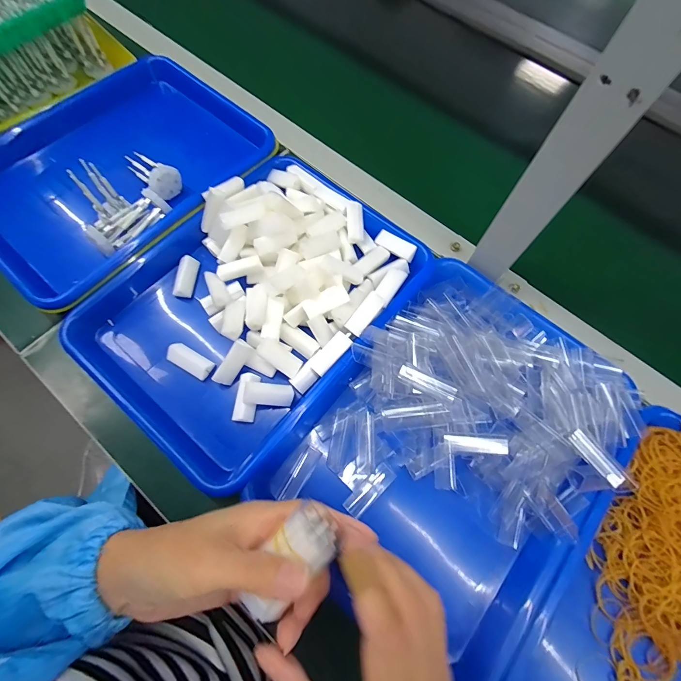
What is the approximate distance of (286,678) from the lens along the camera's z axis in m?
0.200

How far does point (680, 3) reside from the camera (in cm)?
17.5

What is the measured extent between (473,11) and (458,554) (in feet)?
5.992

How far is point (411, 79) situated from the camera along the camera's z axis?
1.691 metres

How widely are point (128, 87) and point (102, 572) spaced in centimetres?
55.7

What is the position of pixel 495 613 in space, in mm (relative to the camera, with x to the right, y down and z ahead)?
(128, 225, 290)

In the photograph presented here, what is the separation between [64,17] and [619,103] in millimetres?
618

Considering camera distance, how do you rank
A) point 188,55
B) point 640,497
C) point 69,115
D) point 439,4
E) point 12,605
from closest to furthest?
point 12,605 < point 640,497 < point 69,115 < point 188,55 < point 439,4

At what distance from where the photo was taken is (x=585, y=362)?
34.6cm

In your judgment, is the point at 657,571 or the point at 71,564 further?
the point at 657,571

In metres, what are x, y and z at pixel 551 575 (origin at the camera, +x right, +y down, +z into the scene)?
(0.171, 0.191, 0.285)

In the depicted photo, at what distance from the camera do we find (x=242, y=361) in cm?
35.0

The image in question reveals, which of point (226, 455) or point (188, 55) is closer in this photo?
point (226, 455)

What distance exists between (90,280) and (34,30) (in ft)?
1.097

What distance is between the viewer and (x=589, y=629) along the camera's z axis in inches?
11.47

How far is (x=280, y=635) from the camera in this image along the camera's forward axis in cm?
21.0

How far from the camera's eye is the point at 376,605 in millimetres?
191

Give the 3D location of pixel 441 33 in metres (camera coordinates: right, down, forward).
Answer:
(0.422, -1.289, 1.476)

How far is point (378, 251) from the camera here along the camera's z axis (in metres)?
0.403

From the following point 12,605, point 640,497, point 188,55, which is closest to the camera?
point 12,605

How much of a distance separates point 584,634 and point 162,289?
0.514 metres

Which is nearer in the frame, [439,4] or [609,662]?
[609,662]

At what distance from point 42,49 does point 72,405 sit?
1.551ft
